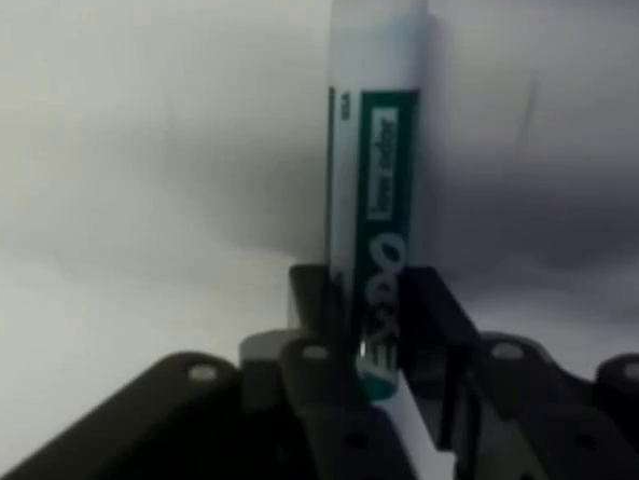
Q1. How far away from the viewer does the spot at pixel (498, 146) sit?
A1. Around 17.9 centimeters.

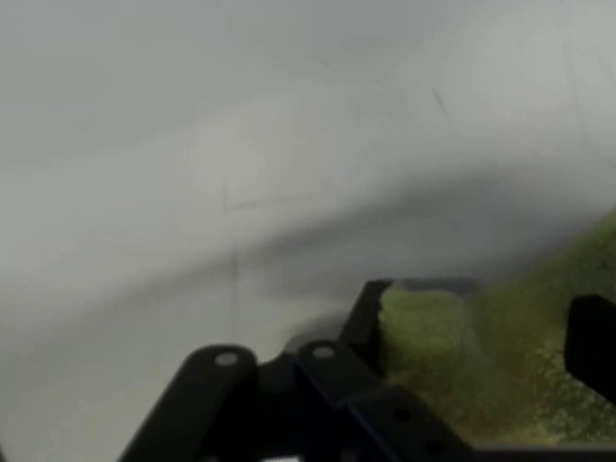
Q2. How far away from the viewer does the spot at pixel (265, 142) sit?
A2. Around 16.9 centimeters.

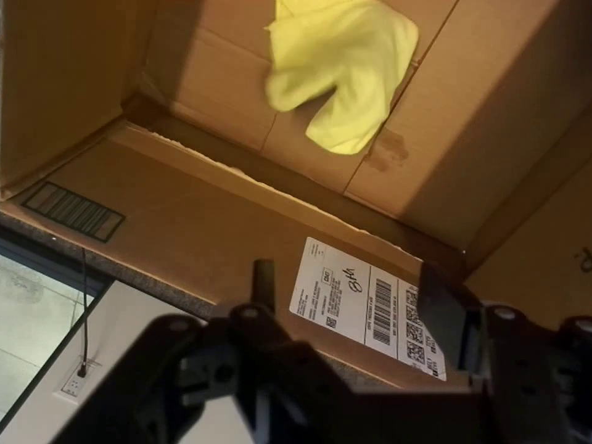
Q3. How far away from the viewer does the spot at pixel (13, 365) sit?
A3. Around 216.8 centimeters.

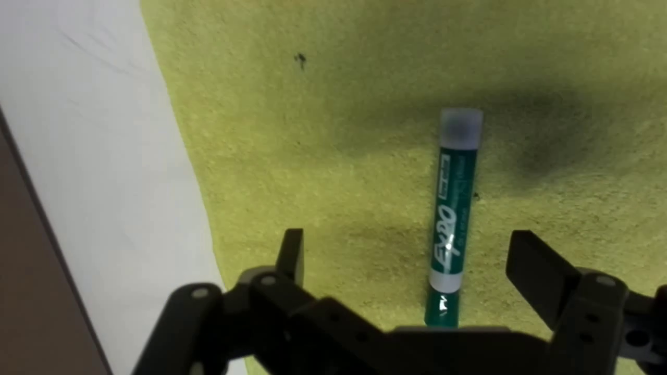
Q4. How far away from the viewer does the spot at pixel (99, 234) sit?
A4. Around 25.1 centimeters.

